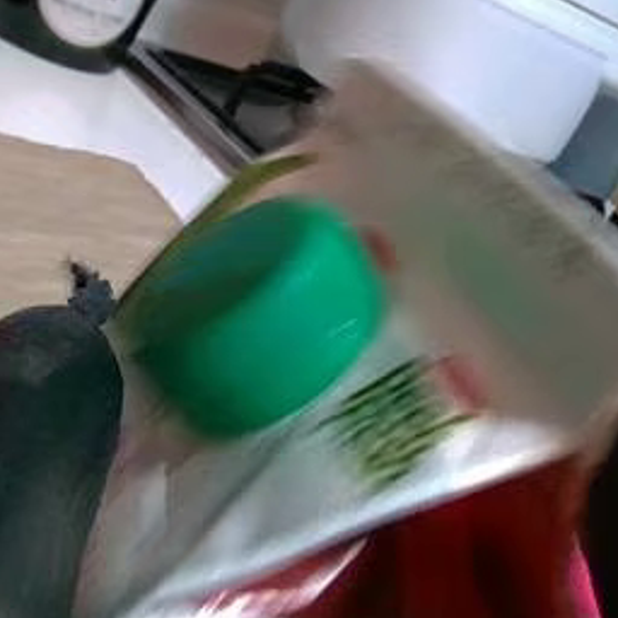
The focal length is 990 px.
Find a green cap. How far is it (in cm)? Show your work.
Pixel: (259, 307)
Opposite edges: (159, 388), (355, 234)
Span in pixels = √((355 − 159)² + (388 − 234)²) = 249 px
True span ≈ 2.4 cm
Depth = focal length × true span / span in pixels = 990 × 2.4 / 249 = 9.5 cm
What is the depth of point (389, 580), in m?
0.089
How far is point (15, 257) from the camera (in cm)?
30.4
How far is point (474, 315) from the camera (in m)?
0.092
